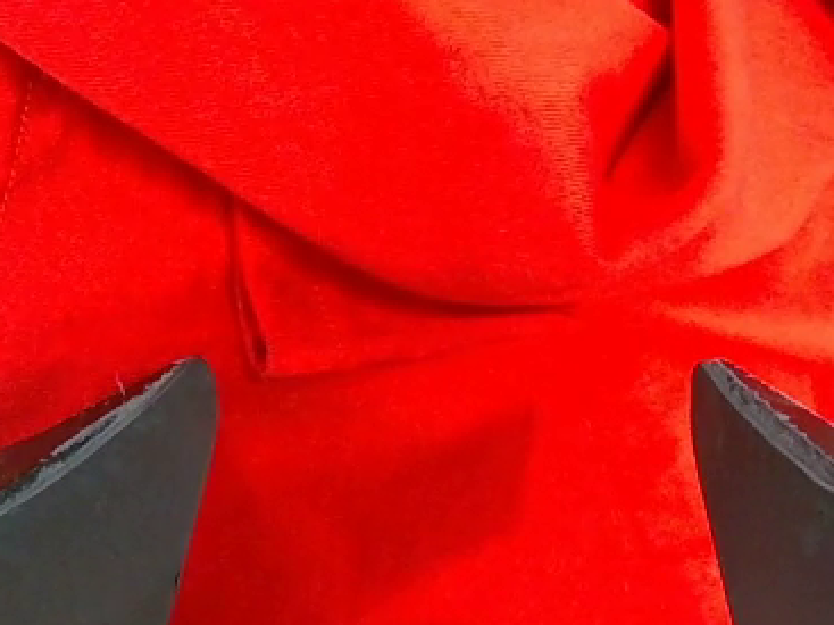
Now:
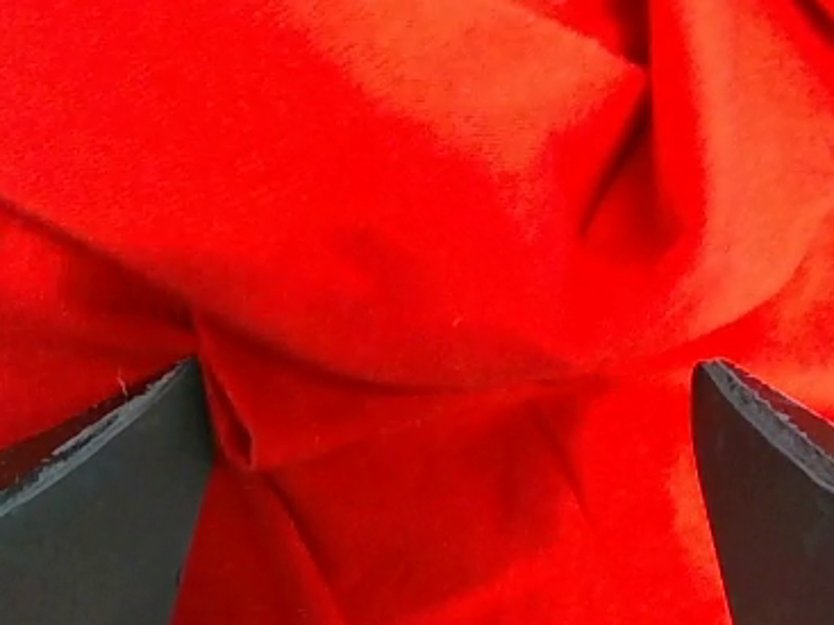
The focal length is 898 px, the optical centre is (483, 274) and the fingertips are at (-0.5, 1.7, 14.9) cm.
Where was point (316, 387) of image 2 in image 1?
[348, 299]
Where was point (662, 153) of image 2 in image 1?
[683, 103]
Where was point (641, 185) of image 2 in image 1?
[663, 132]
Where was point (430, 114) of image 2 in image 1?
[484, 47]
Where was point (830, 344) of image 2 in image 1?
[831, 298]
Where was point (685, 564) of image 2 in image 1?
[690, 497]
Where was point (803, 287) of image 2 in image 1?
[806, 245]
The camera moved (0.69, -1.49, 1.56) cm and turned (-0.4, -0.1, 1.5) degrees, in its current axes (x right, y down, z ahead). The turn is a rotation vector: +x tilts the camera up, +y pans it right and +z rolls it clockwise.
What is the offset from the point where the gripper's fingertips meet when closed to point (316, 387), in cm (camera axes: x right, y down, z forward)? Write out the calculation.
Same point in image 1: (348, 299)
Lens distortion: small
Without the rotation = (348, 299) rotated by (0.4, 0.1, -1.5) degrees = (350, 296)
Shift in y = 296 - 387 = -91 px
Pixels from centre = 296 - 274 = 22 px
Depth = (focal length · move down - pixels from centre · move ahead) / shift = (898 · (-1.49) - 22 · 1.56) / (-91) = (-1338.02 - 34.32) / (-91) = -1372.34 / (-91) = 15.1 cm
Right of the camera = (x - centre x) · depth / focal length = (316 - 483) · 15.1 / 898 = -2.8 cm
Down from the camera = (y - centre y) · depth / focal length = (387 - 274) · 15.1 / 898 = 1.9 cm
Offset = (right, down, depth) - fingertips = (-2.8, 1.9, 15.1) - (-0.5, 1.7, 14.9) = (-2.3, 0.2, 0.2) cm
Would the fingertips close on that exact spot? maybe
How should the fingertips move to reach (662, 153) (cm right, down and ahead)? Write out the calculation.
Same point in image 1: (683, 103)
Lens distortion: small
Without the rotation = (683, 103) rotated by (0.4, 0.1, -1.5) degrees = (680, 91)
Shift in y = 91 - 153 = -62 px
Pixels from centre = 91 - 274 = -183 px
Depth = (focal length · move down - pixels from centre · move ahead) / shift = (898 · (-1.49) - (-183) · 1.56) / (-62) = (-1338.02 - (-285.48)) / (-62) = -1052.54 / (-62) = 17.0 cm
Right of the camera = (x - centre x) · depth / focal length = (662 - 483) · 17.0 / 898 = 3.4 cm
Down from the camera = (y - centre y) · depth / focal length = (153 - 274) · 17.0 / 898 = -2.3 cm
Offset = (right, down, depth) - fingertips = (3.4, -2.3, 17.0) - (-0.5, 1.7, 14.9) = (3.9, -4.0, 2.1) cm
Would the fingertips close on that exact spot? no
